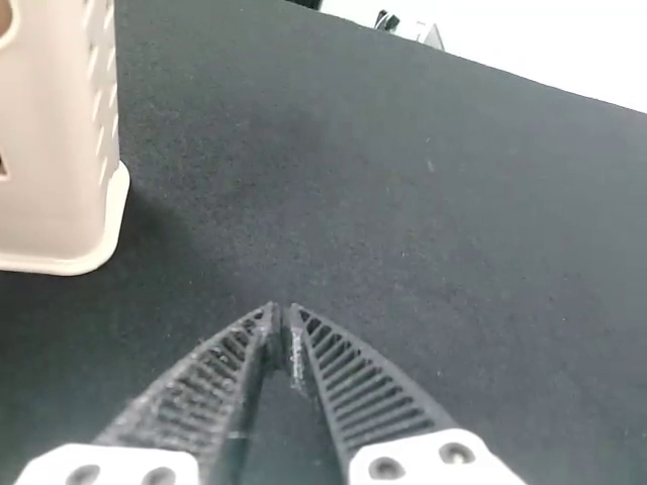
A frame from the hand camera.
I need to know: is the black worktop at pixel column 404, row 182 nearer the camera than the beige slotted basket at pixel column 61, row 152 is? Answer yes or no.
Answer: No
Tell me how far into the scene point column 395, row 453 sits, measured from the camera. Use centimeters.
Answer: About 7.7 centimeters
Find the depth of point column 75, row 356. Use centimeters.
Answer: About 17.7 centimeters
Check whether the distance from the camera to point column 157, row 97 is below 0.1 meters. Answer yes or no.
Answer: No
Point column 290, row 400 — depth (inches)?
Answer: About 7.4 inches
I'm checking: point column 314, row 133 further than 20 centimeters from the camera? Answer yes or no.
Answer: Yes
